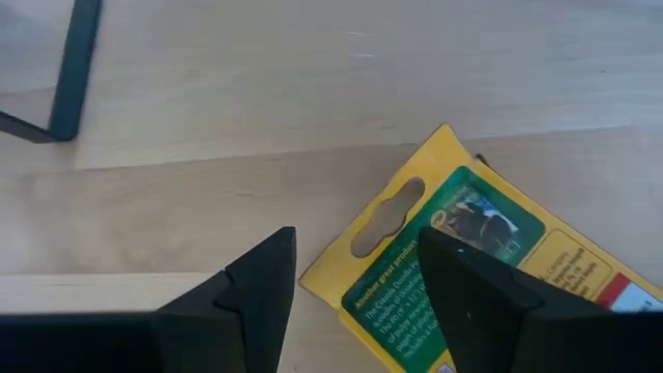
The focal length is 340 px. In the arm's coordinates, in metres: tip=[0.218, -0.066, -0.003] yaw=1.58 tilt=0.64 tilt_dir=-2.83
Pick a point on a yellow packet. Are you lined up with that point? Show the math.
Yellow packet: at (470, 203)
Going straight down, the gripper lands at: (364, 242)
Error right in the image ≈ 0.035 m
Error up in the image ≈ 0.012 m
Image right, in the arm's axes = (cos(yaw), sin(yaw)) = (cos(1.58), sin(1.58)) = (-0.009, 1.000)
Image up, in the arm's axes = (-sin(yaw), cos(yaw)) = (-1.000, -0.009)
Move = error right · image right + error up · image up = 0.035 · (-0.009, 1.000) + 0.012 · (-1.000, -0.009) = (-0.012, 0.035) m
New position = tip + move = (0.218, -0.066) + (-0.012, 0.035) = (0.206, -0.031) m
Distance to move = √((-0.012)² + 0.035²) = 0.037 m
Lined up (within 0.02 m)? 0.037 ≥ 0.02, so no
